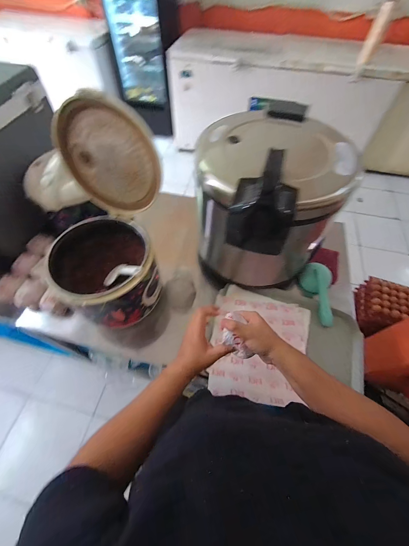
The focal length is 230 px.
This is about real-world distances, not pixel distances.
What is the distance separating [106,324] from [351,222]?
6.610 feet

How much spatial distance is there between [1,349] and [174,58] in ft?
8.469

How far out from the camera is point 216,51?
6.072 feet

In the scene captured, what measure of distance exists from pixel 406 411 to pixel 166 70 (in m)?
3.101

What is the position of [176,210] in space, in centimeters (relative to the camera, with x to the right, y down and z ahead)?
(-12.6, -28.5, 103.0)

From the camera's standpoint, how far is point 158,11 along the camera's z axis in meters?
1.863

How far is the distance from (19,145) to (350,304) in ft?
3.629

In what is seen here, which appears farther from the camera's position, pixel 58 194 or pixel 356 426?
pixel 58 194

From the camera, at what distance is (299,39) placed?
1687 millimetres

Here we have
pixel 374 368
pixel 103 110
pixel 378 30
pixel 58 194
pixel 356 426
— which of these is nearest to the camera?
pixel 356 426

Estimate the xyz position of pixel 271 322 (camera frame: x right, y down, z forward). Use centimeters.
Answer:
(19.5, 14.4, 65.9)

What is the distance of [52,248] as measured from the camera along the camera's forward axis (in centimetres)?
54.5

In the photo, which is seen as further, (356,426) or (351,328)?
(351,328)

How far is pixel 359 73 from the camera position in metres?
1.754

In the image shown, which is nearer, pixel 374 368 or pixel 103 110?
pixel 103 110

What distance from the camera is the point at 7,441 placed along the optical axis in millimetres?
1243

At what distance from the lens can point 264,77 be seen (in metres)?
1.931

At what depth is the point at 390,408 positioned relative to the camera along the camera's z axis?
1270mm

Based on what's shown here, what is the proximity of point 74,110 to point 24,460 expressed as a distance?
1.776 metres

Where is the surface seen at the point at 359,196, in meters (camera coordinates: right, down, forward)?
(1.516, -0.743, 2.231)

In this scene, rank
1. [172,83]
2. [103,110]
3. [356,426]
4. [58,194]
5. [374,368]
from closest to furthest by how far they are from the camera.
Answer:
1. [356,426]
2. [103,110]
3. [58,194]
4. [374,368]
5. [172,83]

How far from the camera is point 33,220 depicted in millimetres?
742

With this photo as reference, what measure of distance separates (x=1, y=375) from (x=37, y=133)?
1.452 m
